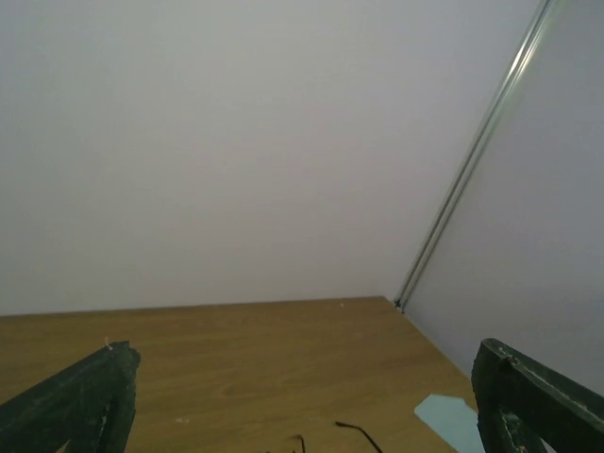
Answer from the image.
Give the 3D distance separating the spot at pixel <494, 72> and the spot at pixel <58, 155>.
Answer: 89.0 centimeters
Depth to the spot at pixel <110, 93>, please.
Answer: 52.4 centimeters
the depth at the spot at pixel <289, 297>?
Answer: 89.5 centimeters
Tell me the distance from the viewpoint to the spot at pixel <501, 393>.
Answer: 8.0 centimeters
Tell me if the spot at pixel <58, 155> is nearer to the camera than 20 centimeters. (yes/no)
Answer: no
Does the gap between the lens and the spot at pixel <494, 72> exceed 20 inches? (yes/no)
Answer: yes
